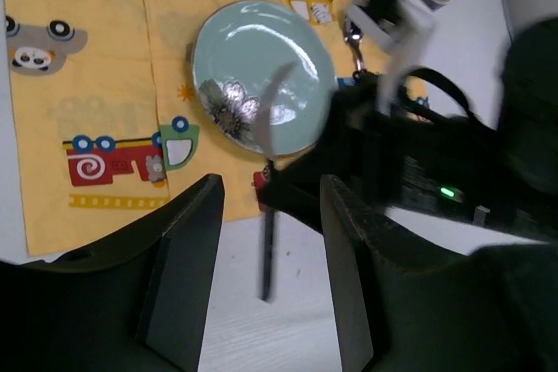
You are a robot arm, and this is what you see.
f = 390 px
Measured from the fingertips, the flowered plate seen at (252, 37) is 36.7 centimetres away.
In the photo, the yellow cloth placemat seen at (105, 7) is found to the left of the gripper.
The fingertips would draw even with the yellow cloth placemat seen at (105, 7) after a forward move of 28.8 centimetres.
